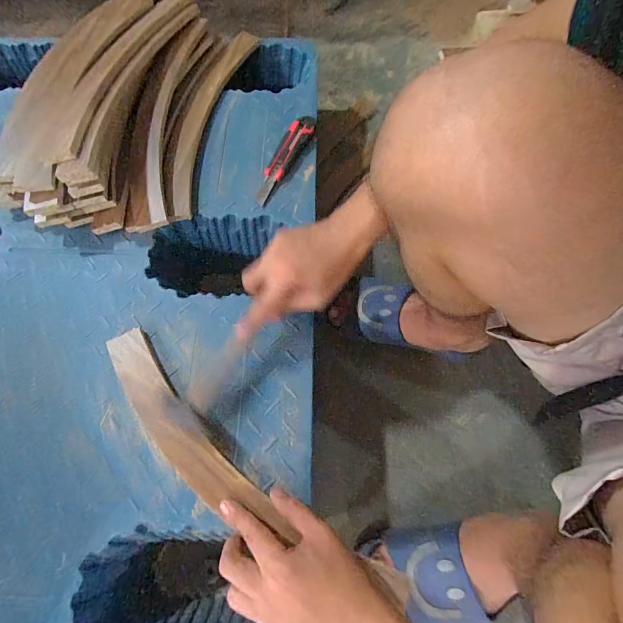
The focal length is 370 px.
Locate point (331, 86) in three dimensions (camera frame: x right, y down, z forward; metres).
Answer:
(0.046, -0.527, 0.833)

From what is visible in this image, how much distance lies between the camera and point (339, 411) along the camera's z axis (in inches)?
24.76

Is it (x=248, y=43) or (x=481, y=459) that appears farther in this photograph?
(x=248, y=43)

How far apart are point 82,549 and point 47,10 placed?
1255mm

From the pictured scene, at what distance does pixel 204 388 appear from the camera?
47.6 centimetres

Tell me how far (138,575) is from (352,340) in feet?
1.409

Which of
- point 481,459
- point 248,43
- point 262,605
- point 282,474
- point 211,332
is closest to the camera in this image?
point 262,605

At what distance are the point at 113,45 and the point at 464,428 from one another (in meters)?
0.850

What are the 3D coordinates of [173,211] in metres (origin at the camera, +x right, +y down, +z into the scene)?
(-0.211, -0.153, 0.548)

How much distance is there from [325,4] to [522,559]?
123.9cm

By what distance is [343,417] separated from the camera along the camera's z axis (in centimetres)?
62.5

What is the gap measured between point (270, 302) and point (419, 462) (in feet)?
1.167

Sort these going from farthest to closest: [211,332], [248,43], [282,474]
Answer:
[248,43], [211,332], [282,474]

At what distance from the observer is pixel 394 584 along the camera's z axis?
49.2 centimetres

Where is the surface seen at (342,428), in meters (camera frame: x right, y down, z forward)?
(0.049, 0.186, 0.619)

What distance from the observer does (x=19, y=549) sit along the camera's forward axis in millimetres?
426

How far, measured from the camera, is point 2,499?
17.52 inches

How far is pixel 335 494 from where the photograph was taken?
56.7 centimetres

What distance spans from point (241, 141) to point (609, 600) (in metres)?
0.644

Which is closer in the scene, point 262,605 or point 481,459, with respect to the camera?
point 262,605

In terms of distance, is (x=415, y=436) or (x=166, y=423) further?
(x=415, y=436)

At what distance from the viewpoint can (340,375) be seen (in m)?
0.641

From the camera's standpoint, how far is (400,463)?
59.3 cm
